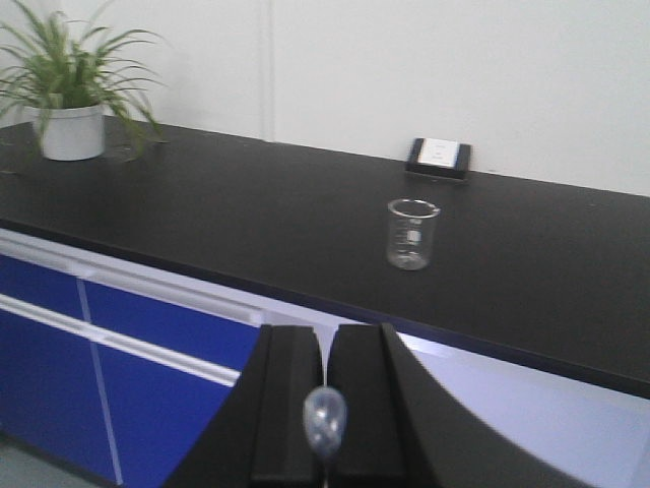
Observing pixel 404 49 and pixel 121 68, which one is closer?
pixel 404 49

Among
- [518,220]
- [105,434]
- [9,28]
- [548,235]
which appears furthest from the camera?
[9,28]

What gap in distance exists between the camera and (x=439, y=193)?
3.666ft

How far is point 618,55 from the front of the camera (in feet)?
3.547

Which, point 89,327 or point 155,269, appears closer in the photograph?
point 155,269

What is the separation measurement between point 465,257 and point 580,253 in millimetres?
209

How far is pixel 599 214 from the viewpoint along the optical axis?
1.041 metres

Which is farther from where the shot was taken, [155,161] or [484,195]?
[155,161]

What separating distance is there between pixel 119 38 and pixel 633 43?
3.923 feet

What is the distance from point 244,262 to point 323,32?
0.761m

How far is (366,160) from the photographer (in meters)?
1.327

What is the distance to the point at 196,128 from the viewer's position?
5.096 ft

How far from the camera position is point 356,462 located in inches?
3.03

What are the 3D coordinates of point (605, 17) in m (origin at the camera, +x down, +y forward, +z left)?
(-0.441, 1.062, -0.587)

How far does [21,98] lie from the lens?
116.8cm

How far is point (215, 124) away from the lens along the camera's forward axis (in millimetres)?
1522

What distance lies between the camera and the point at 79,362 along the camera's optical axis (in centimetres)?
102.3

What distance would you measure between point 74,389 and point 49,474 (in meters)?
0.360

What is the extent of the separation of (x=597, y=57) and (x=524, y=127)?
0.673ft

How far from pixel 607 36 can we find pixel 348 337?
3.963 ft

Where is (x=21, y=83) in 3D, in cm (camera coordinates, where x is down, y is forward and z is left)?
(-33.5, 117.8, 71.2)

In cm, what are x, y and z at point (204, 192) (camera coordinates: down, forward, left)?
(-7.4, 106.6, 25.9)

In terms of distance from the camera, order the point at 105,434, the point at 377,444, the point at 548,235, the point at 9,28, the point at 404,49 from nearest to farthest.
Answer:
the point at 377,444, the point at 548,235, the point at 105,434, the point at 404,49, the point at 9,28
